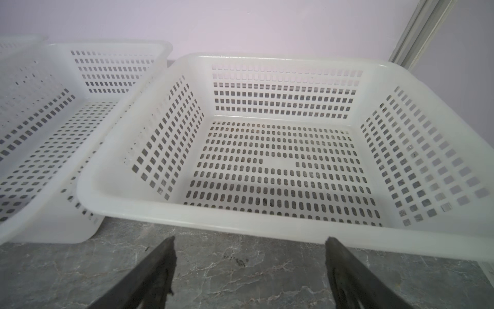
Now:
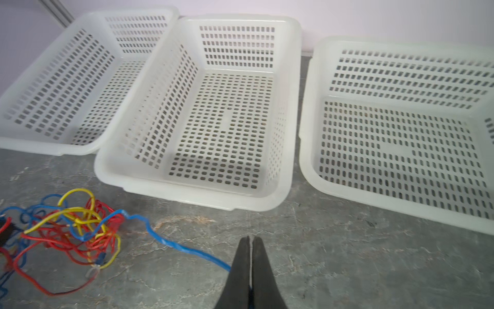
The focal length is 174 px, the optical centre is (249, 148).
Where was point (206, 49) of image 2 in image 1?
[84, 76]
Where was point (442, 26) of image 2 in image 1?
[315, 55]
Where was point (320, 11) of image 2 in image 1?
[209, 44]
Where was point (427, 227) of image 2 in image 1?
[310, 255]
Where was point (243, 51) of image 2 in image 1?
[126, 77]
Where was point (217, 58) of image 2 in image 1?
[99, 85]
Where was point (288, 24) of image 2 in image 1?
[162, 46]
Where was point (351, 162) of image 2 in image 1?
[226, 182]
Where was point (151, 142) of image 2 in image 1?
out of view
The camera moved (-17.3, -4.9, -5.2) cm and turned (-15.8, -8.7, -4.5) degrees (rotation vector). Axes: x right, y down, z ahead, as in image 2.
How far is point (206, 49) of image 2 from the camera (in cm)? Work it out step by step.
In image 1: (84, 76)
Lens distortion: small, but non-square pixels can throw off triangulation
Depth ≈ 40.5 cm
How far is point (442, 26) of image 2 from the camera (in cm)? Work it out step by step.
In image 1: (315, 55)
Lens distortion: small, but non-square pixels can throw off triangulation
Depth ≈ 36.0 cm
